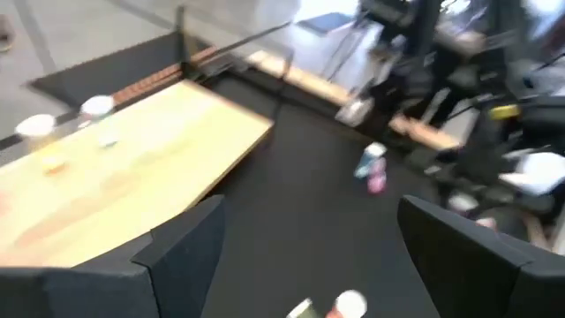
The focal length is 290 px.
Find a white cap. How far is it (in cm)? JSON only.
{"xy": [350, 301], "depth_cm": 28.6}
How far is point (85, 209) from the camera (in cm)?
30.3
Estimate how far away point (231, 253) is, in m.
0.36
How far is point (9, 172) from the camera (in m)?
0.31
